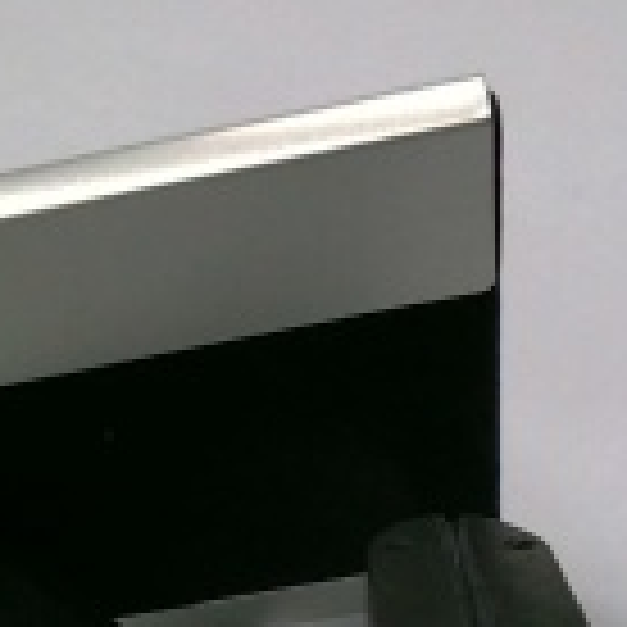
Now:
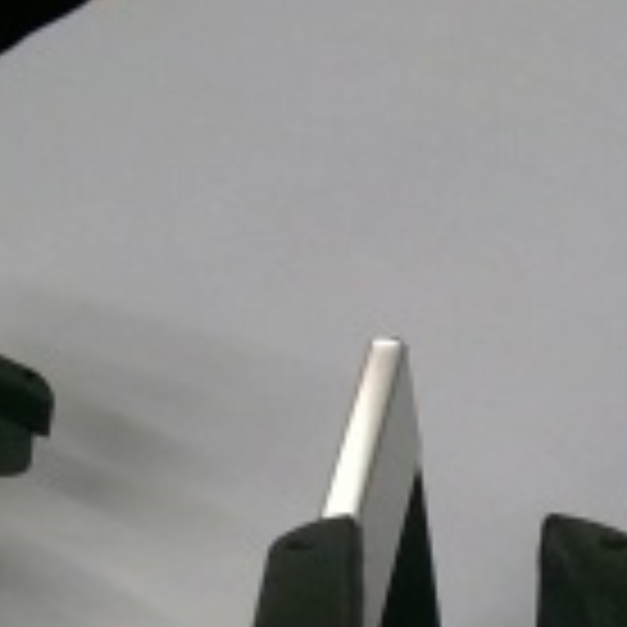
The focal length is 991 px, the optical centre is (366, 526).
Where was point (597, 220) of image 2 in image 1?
[626, 125]
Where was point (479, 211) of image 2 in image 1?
[500, 84]
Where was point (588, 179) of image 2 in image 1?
out of view
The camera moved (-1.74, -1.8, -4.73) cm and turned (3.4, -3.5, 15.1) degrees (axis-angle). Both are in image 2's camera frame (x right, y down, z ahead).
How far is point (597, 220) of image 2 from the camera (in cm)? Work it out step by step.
Same point in image 1: (626, 125)
Lens distortion: small
Without the rotation = (626, 125) rotated by (-3.4, 3.5, -15.1) degrees = (578, 125)
Disparity in y = 125 - 220 = -95 px
Pixels from centre = 125 - 526 = -401 px
Depth = (focal length * move down - pixels from centre * move ahead) / disparity = (991 * (-1.8) - (-401) * (-4.73)) / (-95) = (-1783.8 - 1896.73) / (-95) = -3680.53 / (-95) = 38.7 cm
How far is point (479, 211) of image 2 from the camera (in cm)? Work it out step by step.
Same point in image 1: (500, 84)
Lens distortion: small
Without the rotation = (500, 84) rotated by (-3.4, 3.5, -15.1) degrees = (447, 123)
Disparity in y = 123 - 211 = -88 px
Pixels from centre = 123 - 526 = -403 px
Depth = (focal length * move down - pixels from centre * move ahead) / disparity = (991 * (-1.8) - (-403) * (-4.73)) / (-88) = (-1783.8 - 1906.19) / (-88) = -3689.99 / (-88) = 41.9 cm
